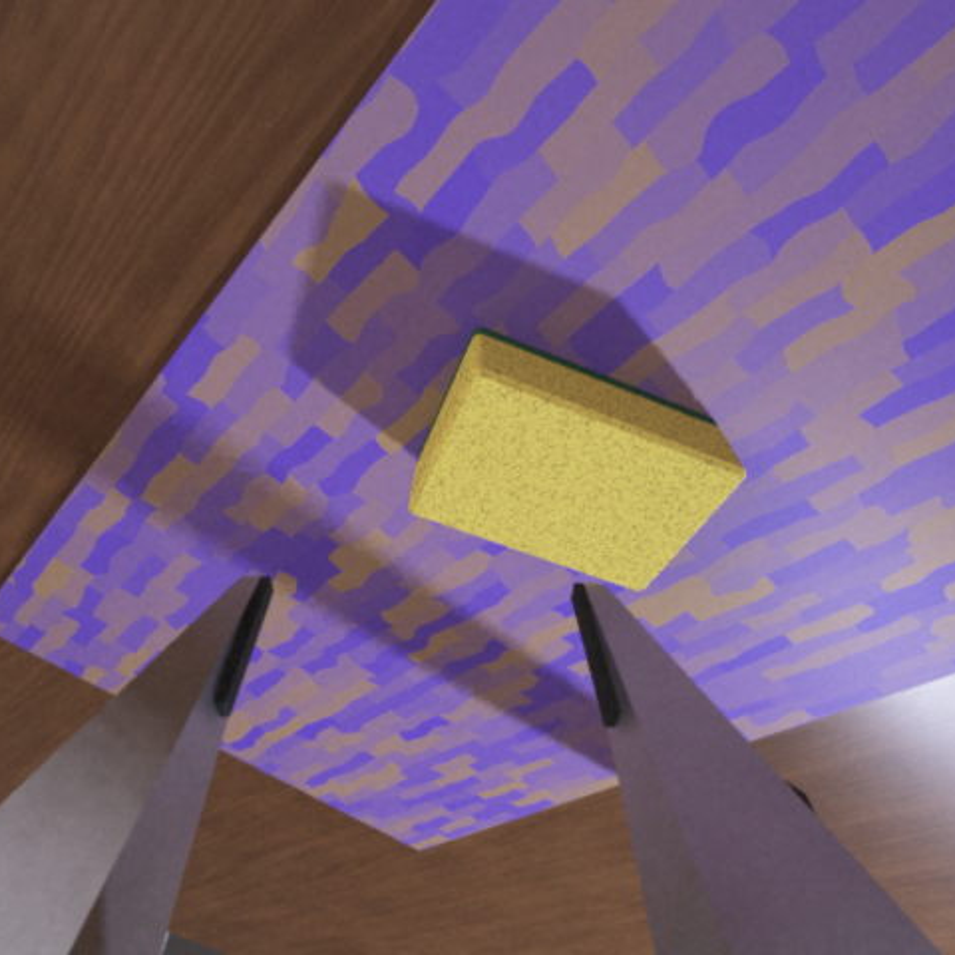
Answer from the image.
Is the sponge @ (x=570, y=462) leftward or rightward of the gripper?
Right.
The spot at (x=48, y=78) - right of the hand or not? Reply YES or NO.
NO.
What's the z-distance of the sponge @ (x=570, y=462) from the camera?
18.7 cm.
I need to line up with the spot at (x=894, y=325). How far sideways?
15.1 cm right.
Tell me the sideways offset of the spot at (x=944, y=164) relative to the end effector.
14.3 cm right.
